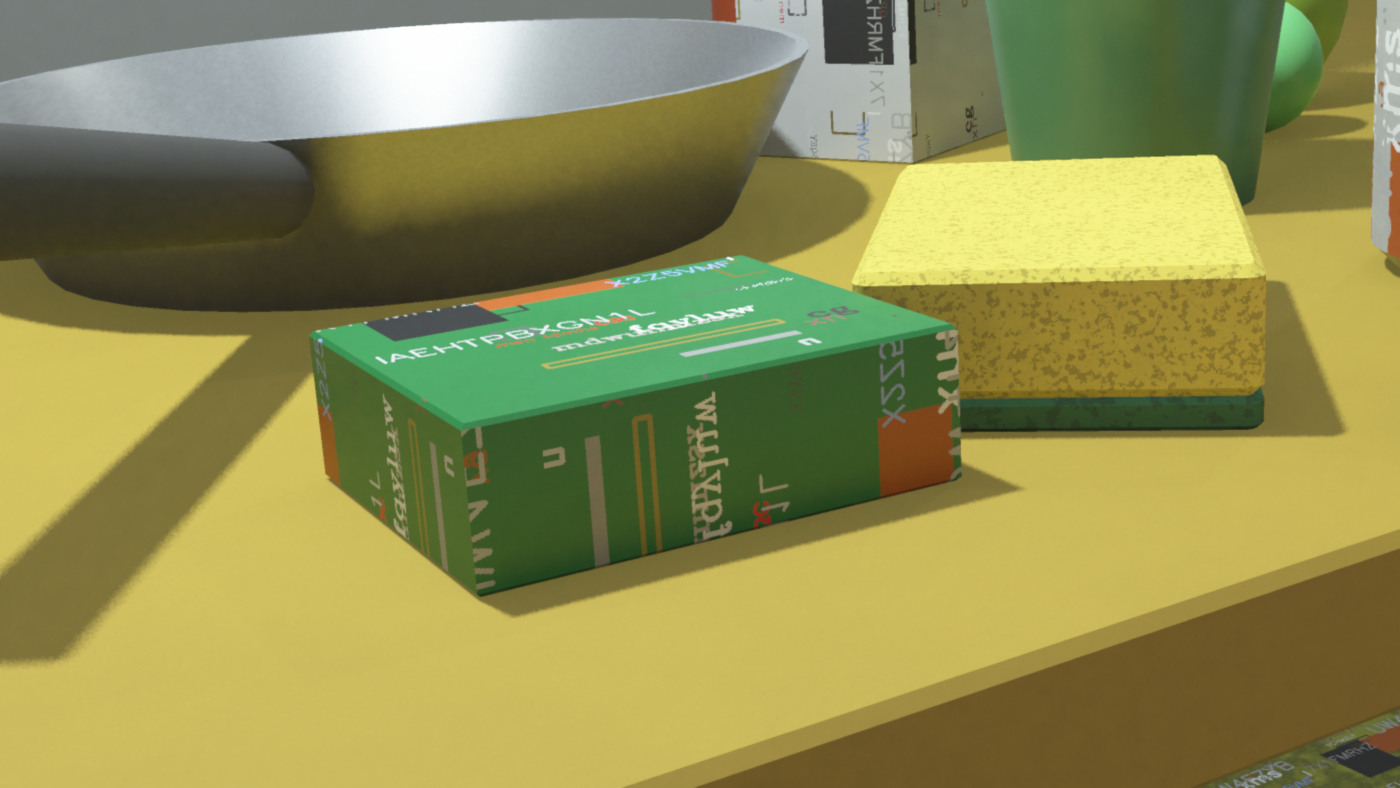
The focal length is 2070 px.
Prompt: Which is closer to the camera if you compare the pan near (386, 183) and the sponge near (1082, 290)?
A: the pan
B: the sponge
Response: B

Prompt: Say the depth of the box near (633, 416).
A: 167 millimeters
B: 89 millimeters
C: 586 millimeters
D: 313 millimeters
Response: D

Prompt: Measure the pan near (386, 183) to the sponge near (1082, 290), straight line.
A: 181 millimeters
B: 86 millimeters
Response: A

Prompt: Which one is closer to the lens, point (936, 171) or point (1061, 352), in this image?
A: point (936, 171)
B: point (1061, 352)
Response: B

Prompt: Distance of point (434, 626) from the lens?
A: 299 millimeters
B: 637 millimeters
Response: A

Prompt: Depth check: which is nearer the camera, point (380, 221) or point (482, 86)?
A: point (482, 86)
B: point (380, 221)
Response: B

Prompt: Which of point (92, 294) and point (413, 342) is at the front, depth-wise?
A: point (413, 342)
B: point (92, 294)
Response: A

